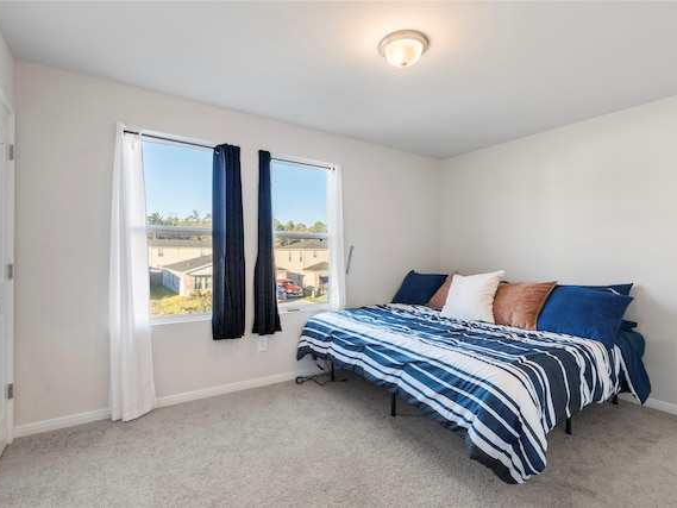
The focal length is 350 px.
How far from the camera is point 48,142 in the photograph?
2305mm

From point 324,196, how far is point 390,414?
2.09 m

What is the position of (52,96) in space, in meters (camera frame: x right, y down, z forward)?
(-1.87, -1.03, 2.31)

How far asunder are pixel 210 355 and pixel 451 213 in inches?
121

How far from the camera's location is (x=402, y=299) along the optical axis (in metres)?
3.80

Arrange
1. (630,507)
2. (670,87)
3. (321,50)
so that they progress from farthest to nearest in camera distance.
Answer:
1. (670,87)
2. (321,50)
3. (630,507)

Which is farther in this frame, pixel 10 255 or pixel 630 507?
pixel 10 255

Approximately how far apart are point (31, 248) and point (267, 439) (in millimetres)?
1935

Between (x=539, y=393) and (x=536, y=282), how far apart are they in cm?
175

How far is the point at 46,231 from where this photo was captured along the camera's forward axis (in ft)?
7.55

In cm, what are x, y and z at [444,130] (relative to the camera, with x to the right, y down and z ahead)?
(102, -119, 332)

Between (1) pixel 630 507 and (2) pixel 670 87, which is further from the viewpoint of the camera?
(2) pixel 670 87

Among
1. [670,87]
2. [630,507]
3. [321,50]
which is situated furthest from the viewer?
[670,87]

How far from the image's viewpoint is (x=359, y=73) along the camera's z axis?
2.30m

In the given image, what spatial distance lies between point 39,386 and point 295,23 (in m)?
2.71

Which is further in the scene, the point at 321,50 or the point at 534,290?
the point at 534,290

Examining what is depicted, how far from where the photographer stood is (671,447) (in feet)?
6.78

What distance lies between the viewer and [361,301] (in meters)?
3.71

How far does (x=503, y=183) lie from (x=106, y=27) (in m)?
3.52

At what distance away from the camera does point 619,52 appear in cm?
201

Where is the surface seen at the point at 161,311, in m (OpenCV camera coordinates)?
(-1.39, 0.45, 2.75)

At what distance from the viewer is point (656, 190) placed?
2624mm

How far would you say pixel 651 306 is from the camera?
8.66 ft
